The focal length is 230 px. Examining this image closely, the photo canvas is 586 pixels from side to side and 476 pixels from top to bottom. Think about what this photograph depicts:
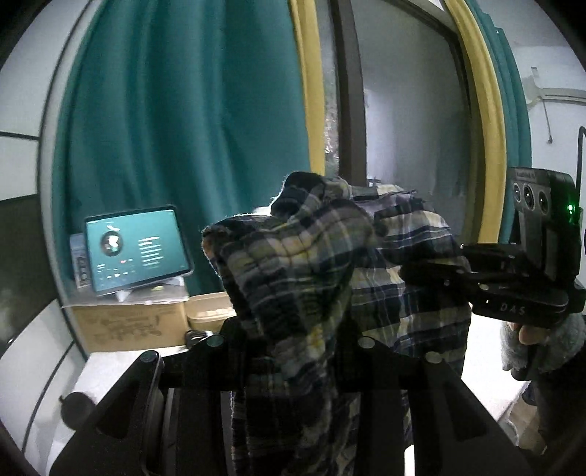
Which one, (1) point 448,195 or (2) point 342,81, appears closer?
(2) point 342,81

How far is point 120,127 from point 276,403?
604 millimetres

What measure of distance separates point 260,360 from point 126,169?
560 millimetres

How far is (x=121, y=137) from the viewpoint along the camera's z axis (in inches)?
14.70

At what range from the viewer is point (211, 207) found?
1.553 ft

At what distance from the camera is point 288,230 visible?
8.6 cm

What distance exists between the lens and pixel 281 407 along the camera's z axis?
0.068m

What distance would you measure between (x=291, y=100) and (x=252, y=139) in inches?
4.65

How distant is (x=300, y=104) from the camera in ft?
1.322

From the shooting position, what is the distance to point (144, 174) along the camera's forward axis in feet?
1.446

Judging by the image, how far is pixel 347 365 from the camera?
6.9 cm

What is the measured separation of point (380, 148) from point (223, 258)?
29.43 inches

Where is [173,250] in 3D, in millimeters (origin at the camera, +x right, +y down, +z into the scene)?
(-258, 20, 434)

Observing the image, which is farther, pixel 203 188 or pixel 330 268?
pixel 203 188

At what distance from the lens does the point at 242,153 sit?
45.1 cm

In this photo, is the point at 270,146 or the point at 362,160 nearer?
the point at 270,146

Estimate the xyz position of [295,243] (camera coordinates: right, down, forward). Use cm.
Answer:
(0.1, 0.1, 8.4)
